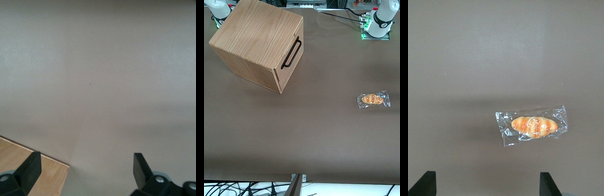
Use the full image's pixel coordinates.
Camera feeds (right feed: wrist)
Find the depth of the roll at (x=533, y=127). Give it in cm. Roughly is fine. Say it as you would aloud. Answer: Forty-nine centimetres
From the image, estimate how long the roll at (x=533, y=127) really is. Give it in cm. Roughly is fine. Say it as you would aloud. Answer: Thirteen centimetres
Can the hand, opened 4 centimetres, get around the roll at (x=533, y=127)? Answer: No
